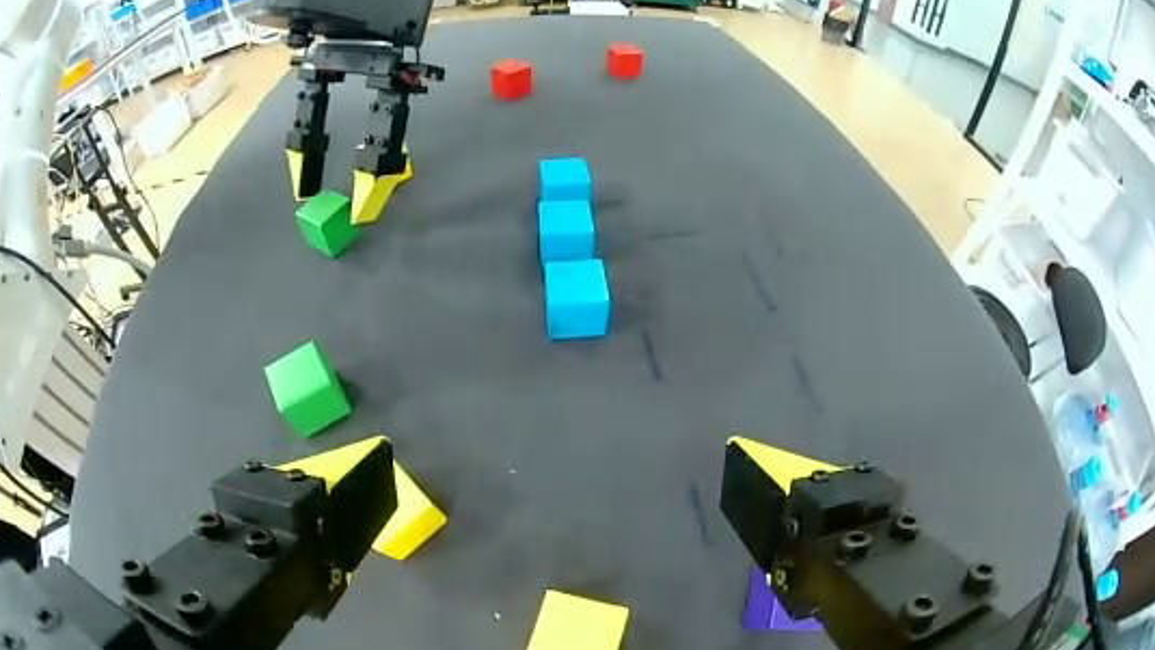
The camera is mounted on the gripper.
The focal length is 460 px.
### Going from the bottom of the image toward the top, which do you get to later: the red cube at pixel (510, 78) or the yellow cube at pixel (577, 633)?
the red cube

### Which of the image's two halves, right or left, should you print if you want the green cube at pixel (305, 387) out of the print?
right

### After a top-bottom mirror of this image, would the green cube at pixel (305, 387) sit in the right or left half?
left

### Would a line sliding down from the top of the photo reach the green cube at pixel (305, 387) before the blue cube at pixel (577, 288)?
no

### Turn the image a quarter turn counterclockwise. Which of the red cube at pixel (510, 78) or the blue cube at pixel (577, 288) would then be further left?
the red cube

